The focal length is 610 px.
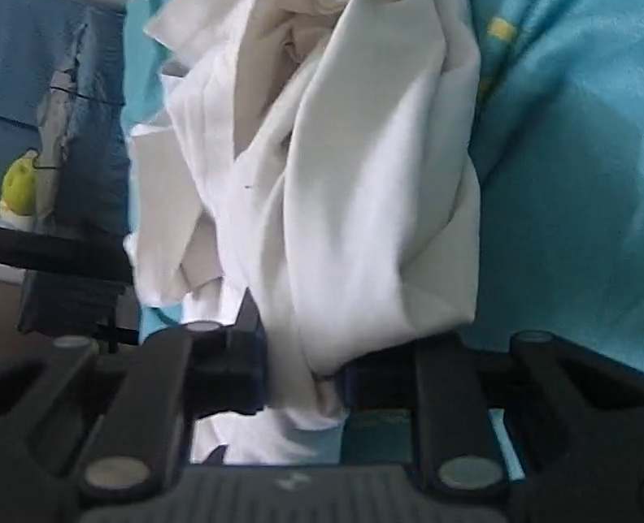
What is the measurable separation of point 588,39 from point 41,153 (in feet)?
4.035

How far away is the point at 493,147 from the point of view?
201mm

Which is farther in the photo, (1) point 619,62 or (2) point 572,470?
(1) point 619,62

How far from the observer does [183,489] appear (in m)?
0.059

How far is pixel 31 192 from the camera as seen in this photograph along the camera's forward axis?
1241mm

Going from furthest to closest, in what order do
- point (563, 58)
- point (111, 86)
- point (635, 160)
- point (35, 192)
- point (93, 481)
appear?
1. point (35, 192)
2. point (111, 86)
3. point (563, 58)
4. point (635, 160)
5. point (93, 481)

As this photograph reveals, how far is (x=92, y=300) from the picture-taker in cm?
139.1

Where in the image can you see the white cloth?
(334, 107)

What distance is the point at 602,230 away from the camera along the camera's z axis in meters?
0.166

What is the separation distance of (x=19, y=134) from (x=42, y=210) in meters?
0.384

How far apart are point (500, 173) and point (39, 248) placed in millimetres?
905

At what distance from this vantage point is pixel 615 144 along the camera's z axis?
0.544ft

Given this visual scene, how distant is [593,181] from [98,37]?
1.172m

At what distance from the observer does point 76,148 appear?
3.588 feet

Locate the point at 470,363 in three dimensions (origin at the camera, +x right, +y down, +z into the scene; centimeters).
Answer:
(2.2, 1.6, 8.7)

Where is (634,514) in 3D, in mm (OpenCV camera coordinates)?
(32, 27, 52)

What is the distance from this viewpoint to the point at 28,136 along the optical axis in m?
1.410

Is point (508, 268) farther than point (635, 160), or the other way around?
point (508, 268)
